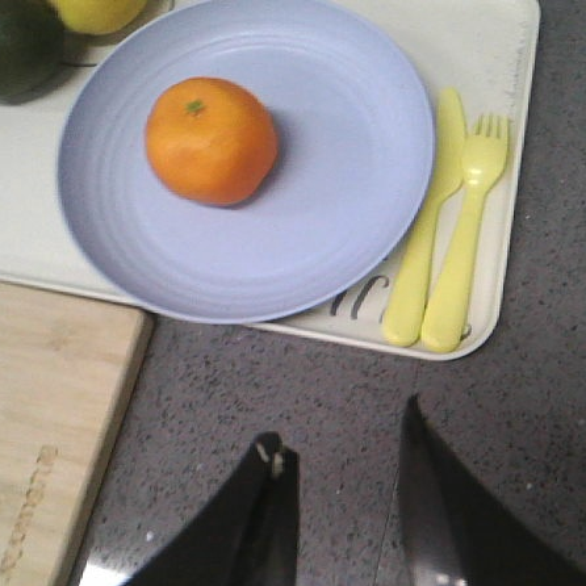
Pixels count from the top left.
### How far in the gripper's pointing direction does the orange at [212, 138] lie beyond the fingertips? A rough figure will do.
Around 25 centimeters.

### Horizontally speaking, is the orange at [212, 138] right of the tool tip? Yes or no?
No.

